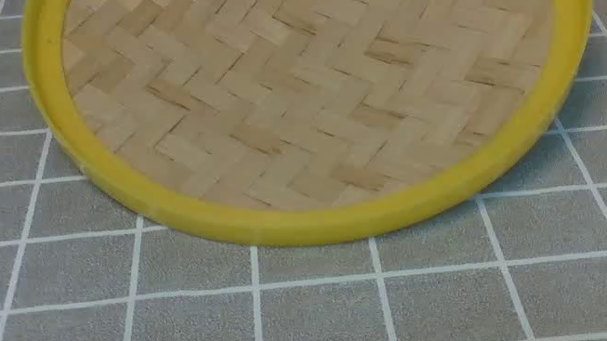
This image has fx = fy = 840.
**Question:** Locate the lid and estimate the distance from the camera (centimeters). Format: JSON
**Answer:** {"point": [304, 59], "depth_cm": 40.8}

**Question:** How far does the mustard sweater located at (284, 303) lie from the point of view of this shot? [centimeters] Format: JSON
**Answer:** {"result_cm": null}

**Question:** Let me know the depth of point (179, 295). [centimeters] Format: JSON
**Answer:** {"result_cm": 31.5}

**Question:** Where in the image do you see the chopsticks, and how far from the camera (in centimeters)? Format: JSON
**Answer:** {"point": null, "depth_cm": null}

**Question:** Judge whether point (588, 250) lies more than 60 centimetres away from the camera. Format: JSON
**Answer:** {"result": false}

